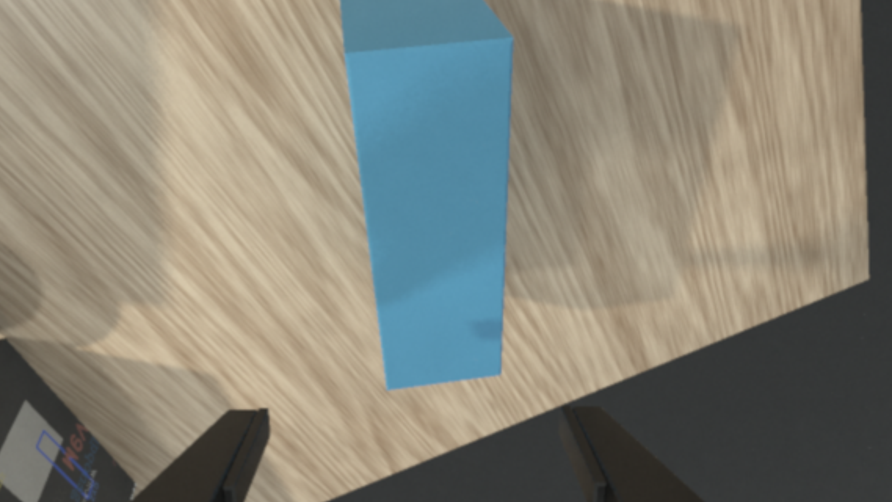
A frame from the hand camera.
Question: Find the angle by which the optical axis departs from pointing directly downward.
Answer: 37 degrees

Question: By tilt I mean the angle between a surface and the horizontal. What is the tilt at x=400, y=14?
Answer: 90 degrees

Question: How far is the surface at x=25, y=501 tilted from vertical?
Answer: 0 degrees

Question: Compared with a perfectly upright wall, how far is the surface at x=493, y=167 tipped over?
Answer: 90 degrees

